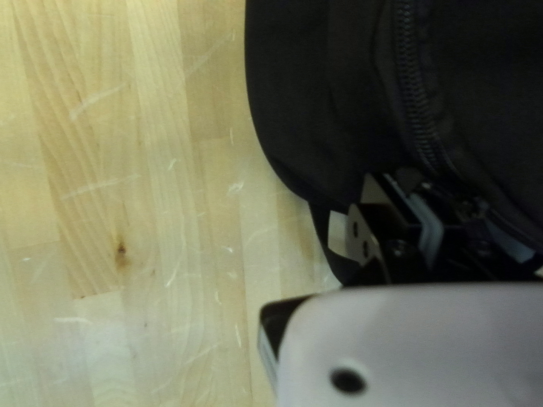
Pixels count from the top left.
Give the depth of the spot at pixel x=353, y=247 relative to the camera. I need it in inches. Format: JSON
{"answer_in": 5.9}

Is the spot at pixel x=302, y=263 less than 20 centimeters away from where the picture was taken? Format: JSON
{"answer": false}

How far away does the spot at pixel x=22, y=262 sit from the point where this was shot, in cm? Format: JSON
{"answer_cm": 21.8}

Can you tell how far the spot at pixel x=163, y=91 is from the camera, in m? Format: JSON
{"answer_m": 0.227}

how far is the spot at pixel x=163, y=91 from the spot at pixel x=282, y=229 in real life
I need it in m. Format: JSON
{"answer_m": 0.124}

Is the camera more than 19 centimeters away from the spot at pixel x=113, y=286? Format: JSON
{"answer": true}

